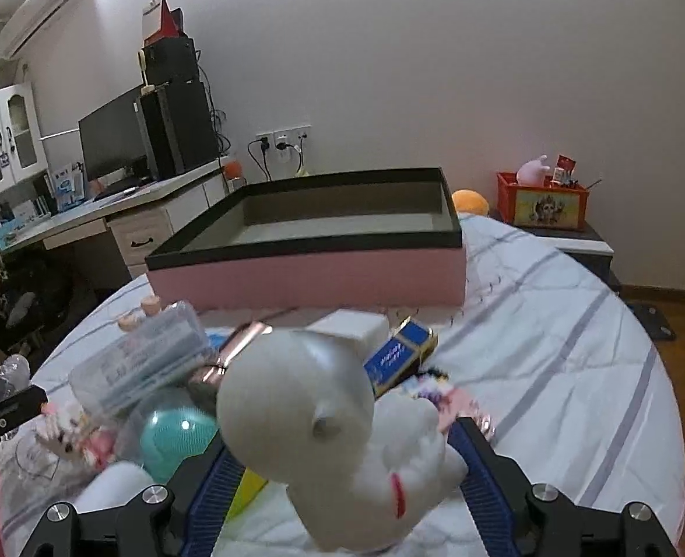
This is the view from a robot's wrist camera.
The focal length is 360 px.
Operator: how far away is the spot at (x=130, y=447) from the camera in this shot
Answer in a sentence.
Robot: The depth of the spot at (x=130, y=447) is 15.4 centimeters.
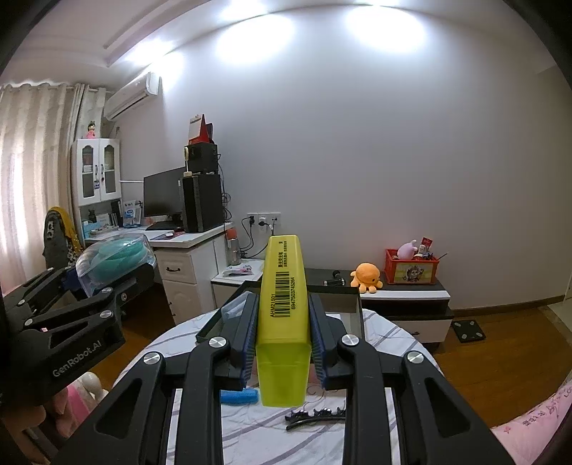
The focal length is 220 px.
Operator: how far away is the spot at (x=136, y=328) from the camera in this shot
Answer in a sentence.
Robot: The depth of the spot at (x=136, y=328) is 144.1 centimeters.
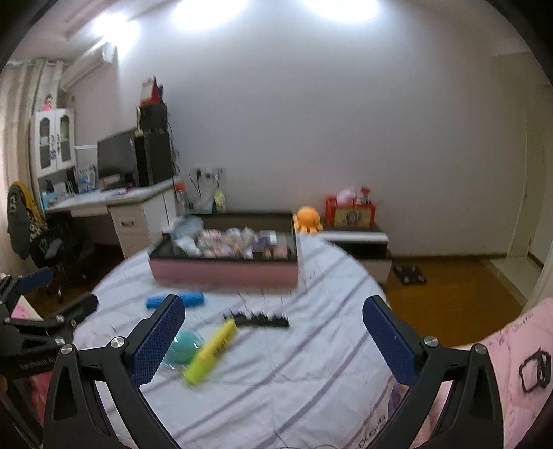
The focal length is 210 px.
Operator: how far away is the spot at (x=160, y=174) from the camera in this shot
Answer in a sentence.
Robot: The depth of the spot at (x=160, y=174) is 127.2 centimeters.
